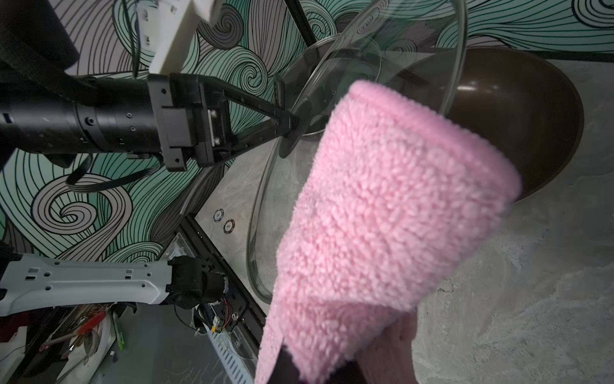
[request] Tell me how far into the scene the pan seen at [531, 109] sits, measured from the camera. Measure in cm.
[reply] about 35.1 centimeters
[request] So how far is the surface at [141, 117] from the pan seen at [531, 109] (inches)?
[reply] about 20.8 inches
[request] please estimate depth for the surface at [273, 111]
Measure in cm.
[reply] about 20.2 centimeters
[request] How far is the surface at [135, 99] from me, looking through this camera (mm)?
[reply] about 169 millimeters
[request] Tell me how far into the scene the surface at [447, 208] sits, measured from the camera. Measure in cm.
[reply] about 5.3 centimeters
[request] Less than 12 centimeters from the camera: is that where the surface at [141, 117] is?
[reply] no
